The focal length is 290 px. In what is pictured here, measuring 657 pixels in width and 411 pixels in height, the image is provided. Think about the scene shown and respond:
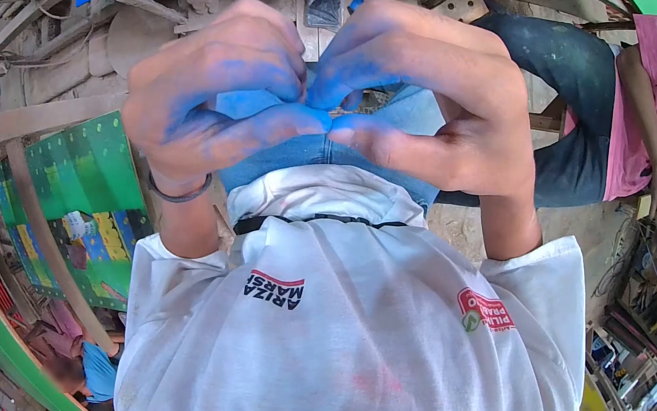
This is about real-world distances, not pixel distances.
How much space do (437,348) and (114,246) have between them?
51.6 centimetres

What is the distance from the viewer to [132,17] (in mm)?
671

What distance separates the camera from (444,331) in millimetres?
190

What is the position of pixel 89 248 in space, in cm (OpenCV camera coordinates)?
(-45.8, 9.6, 41.8)

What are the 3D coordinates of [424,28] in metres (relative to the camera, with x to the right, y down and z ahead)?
(0.035, -0.062, 0.085)

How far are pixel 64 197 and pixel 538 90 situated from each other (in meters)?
1.526

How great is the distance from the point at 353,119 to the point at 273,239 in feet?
0.683

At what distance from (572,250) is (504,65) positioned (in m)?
0.258

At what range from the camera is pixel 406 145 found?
0.105m

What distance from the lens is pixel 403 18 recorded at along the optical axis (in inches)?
3.32

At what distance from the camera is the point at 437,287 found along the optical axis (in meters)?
0.241

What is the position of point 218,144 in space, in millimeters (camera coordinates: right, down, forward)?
(-46, -25, 114)

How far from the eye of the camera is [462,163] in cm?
10.8

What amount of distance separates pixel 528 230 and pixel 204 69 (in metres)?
0.269

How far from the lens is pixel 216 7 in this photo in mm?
548

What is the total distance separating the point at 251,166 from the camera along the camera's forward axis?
0.459 m

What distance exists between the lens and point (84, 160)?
13.84 inches
